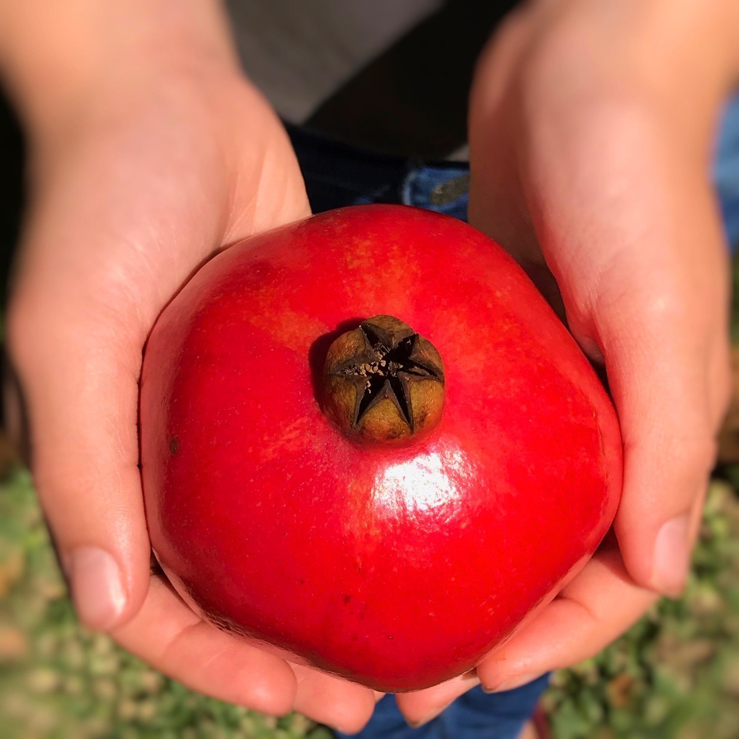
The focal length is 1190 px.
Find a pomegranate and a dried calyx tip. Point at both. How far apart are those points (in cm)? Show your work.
Pomegranate: pixel (373, 445), depth ~ 23.4 cm
Dried calyx tip: pixel (384, 382), depth ~ 23.1 cm
Offset in the image plane ~ 1.3 cm
Depth offset = 23.4 - 23.1 = 0.3 cm
Distance = sqrt(offset in the image plane**2 + depth offset**2) = sqrt(1.3**2 + 0.3**2) = 1.3 cm
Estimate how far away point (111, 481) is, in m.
0.27
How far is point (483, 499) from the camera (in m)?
0.24
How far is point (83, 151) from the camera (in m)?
0.30
